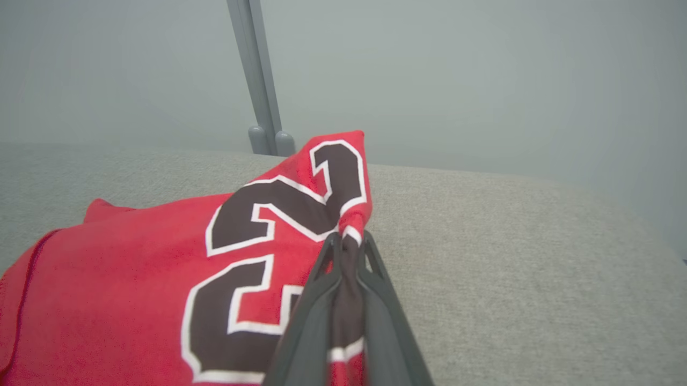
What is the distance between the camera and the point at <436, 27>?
39.2 cm
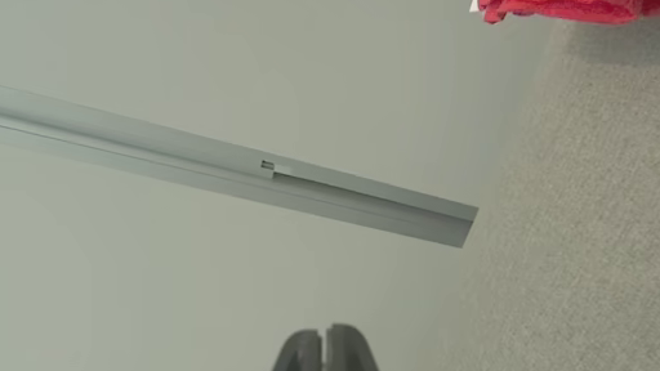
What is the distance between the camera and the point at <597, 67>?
31.9 cm
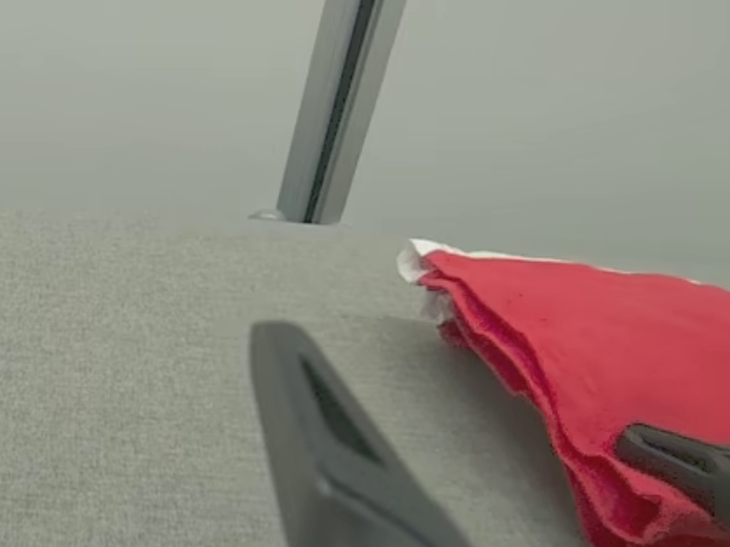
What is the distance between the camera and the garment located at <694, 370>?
32.9 cm
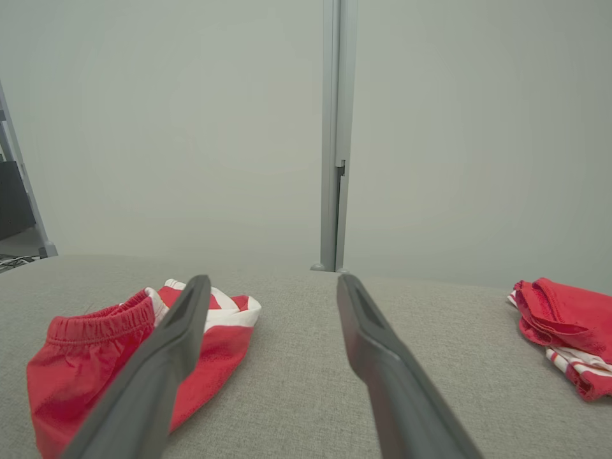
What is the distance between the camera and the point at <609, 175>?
63.3 cm
